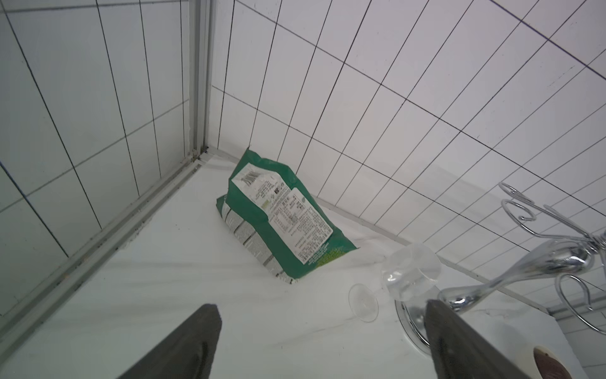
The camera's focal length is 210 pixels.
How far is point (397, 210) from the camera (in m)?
0.562
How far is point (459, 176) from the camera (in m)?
0.479
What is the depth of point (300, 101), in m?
0.453
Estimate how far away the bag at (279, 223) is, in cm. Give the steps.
True span ≈ 19.8 cm
Opposite edges: (234, 168), (316, 267)
Span in pixels = √((316 − 234)² + (267 − 168)²) = 129 px
Depth = focal length × true span / span in pixels = 210 × 19.8 / 129 = 32.2 cm
